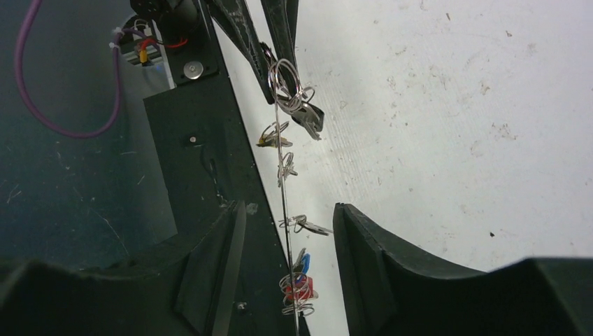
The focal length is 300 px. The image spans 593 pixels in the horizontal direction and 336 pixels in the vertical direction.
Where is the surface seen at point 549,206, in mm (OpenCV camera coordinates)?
(350, 53, 410)

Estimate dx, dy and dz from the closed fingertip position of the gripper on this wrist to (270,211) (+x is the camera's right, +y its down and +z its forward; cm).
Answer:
(-3.0, 4.3, 27.7)

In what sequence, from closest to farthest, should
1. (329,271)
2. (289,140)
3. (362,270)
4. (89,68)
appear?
(362,270), (329,271), (289,140), (89,68)

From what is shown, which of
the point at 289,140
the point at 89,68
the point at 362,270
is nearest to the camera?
the point at 362,270

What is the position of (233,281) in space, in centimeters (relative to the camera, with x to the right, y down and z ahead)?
(-2.3, 4.3, 11.5)

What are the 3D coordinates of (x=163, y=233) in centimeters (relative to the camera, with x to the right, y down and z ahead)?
(-18.4, 9.3, 42.5)

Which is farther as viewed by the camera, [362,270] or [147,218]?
[147,218]

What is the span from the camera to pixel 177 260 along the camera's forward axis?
0.07m

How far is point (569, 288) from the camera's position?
0.03 m

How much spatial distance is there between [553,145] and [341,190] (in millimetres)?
306

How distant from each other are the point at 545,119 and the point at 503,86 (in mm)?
74

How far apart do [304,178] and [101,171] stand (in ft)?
0.98

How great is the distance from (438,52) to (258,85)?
0.28 meters

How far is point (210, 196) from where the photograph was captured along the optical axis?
16.89 inches

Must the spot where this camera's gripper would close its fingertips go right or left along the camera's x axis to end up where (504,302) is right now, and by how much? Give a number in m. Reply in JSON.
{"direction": "right", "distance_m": 0.026}

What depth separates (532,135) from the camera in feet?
1.40

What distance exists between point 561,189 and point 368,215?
0.27 m

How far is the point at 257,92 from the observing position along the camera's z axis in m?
0.45

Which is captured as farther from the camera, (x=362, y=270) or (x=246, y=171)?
(x=246, y=171)

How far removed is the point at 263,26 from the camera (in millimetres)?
470

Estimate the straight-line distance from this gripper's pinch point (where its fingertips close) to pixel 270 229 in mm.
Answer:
281

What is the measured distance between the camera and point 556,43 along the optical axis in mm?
446

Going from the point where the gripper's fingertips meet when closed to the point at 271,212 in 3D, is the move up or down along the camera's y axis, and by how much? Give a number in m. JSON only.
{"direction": "down", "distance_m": 0.044}

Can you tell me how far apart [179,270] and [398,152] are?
406mm

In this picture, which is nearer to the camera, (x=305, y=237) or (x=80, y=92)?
(x=305, y=237)

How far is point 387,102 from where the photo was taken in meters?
0.44

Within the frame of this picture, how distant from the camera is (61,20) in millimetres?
485
